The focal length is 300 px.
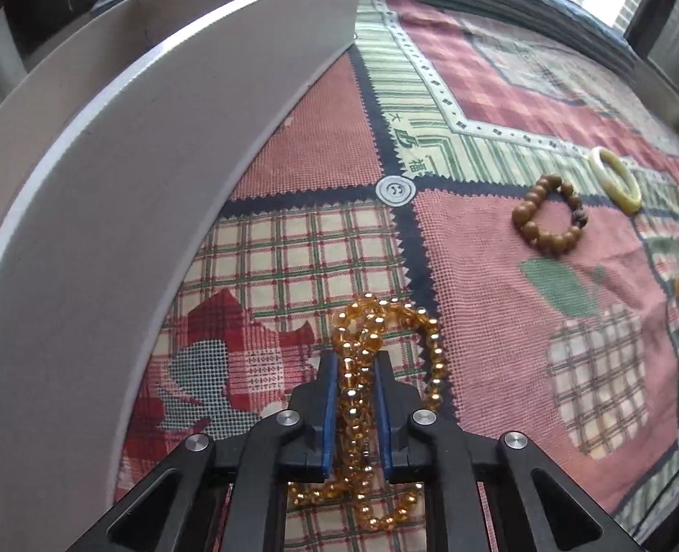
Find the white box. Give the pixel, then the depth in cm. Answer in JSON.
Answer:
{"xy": [128, 172], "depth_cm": 8.2}

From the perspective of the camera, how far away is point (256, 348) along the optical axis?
0.130 metres

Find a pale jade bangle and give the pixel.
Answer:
(619,179)

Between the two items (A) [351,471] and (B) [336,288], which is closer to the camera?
(A) [351,471]

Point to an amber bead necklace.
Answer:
[355,414]

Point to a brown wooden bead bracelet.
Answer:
(549, 215)

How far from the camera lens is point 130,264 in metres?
0.100

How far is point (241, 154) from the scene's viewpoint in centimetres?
15.9

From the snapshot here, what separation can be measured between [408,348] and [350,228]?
0.223ft

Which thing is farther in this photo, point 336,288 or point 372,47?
point 372,47

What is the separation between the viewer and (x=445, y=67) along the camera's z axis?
238mm

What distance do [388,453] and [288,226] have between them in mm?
120

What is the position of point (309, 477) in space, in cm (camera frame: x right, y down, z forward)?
(-0.9, 5.2, 6.5)

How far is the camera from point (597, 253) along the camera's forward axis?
0.158 metres

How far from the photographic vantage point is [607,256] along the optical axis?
0.517ft

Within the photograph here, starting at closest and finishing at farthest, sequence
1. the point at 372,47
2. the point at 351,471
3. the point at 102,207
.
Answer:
the point at 102,207 → the point at 351,471 → the point at 372,47

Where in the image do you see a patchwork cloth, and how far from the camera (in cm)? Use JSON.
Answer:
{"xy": [476, 302], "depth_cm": 14.1}

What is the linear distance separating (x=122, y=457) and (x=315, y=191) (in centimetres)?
18.4

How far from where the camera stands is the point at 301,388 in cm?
9.5

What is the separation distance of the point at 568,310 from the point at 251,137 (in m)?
0.219

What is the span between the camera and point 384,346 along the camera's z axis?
0.131m

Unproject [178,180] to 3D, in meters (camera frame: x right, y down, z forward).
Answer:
(-0.071, -0.042, 0.113)
